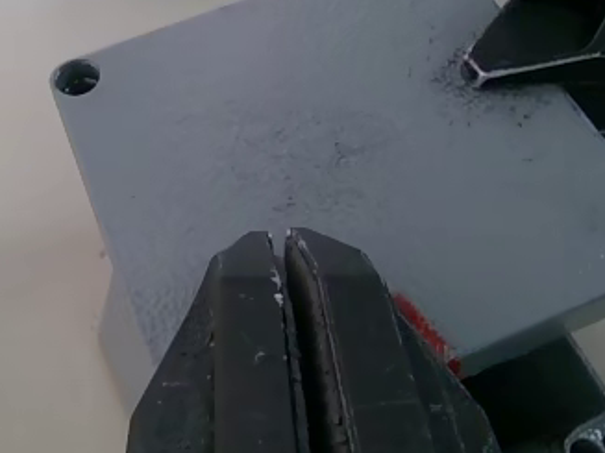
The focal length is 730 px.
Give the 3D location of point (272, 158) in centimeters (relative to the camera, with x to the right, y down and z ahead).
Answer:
(-0.5, -1.1, 11.6)

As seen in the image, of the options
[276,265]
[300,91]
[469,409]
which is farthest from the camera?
[300,91]

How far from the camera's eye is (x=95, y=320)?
149 mm

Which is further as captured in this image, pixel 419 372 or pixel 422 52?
pixel 422 52

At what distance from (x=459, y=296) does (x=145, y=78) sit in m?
0.06

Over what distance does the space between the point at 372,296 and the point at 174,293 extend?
38 mm

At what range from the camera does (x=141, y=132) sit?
11.6 centimetres

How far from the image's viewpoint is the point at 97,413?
142 mm

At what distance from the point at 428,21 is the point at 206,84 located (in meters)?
0.04

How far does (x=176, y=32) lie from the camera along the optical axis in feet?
0.41

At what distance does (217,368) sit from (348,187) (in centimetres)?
5.4

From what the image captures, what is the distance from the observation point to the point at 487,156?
0.387 feet

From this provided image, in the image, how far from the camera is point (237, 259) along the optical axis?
0.09 meters

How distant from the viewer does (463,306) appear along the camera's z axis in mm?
107

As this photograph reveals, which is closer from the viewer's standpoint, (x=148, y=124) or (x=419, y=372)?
(x=419, y=372)

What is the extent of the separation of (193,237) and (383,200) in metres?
0.03

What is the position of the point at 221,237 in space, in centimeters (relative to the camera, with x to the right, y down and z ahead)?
(-1.2, 0.2, 10.9)

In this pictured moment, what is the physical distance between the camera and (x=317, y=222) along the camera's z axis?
11.2 cm

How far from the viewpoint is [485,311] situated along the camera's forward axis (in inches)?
4.22

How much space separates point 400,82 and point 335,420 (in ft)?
0.24

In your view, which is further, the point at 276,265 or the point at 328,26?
the point at 328,26

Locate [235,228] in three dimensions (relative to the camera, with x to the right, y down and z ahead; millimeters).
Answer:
(-10, 0, 110)

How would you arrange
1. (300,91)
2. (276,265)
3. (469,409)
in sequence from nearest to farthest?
(469,409) < (276,265) < (300,91)
